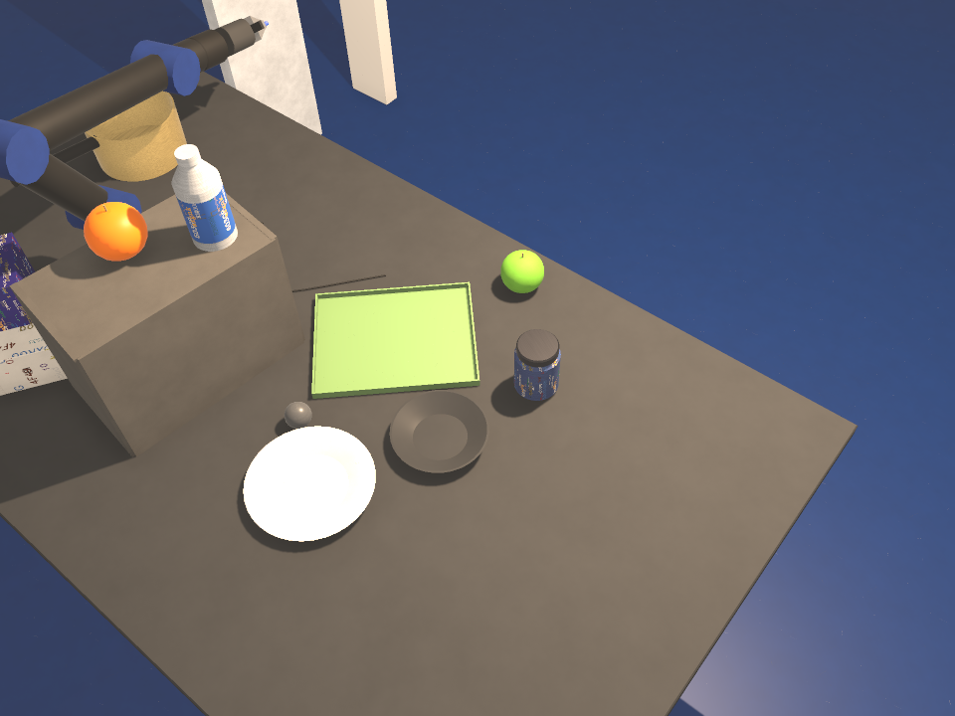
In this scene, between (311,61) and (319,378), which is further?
(311,61)

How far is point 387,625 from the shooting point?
115.6cm

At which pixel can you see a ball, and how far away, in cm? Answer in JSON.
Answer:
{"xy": [297, 415], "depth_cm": 131.6}

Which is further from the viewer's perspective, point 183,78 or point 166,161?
point 166,161

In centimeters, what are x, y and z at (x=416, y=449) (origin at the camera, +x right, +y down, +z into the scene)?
(-8.8, 13.2, 131.1)

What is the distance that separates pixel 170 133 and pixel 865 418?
70.70 inches

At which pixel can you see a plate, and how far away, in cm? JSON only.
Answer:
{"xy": [309, 483], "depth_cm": 128.2}

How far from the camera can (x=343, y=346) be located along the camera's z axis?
4.708 ft

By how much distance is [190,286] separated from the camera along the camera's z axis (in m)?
1.215

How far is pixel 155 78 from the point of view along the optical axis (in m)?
1.456

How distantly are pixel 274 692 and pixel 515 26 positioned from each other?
294.7cm

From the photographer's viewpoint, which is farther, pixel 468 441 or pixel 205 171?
pixel 468 441

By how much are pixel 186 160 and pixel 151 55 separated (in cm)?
44.4

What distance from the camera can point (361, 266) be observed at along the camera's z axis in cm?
154.7

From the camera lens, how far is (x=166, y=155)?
5.534 ft

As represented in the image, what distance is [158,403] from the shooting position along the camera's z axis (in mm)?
1289

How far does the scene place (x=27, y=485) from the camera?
1.296 metres

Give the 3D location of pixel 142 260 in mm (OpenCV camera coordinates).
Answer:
(-458, -134, 1248)

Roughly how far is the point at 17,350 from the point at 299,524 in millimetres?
516
